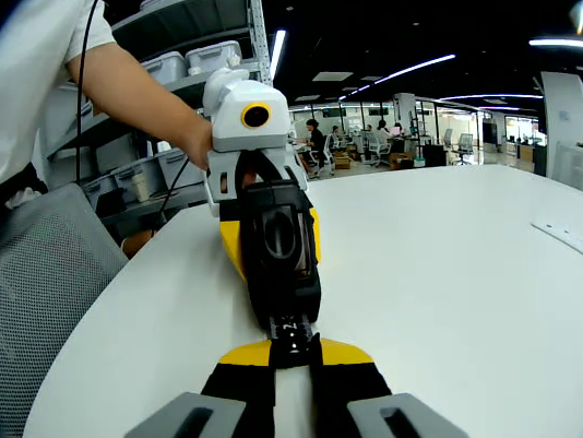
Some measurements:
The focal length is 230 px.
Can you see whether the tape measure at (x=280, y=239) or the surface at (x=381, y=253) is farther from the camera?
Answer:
That's the surface at (x=381, y=253).
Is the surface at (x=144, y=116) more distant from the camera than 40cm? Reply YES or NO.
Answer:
NO.
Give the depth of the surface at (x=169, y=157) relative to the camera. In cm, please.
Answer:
About 114.4cm.
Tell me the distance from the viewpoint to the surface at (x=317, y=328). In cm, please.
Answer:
About 13.5cm.
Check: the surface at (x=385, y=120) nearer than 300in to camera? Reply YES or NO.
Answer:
YES.
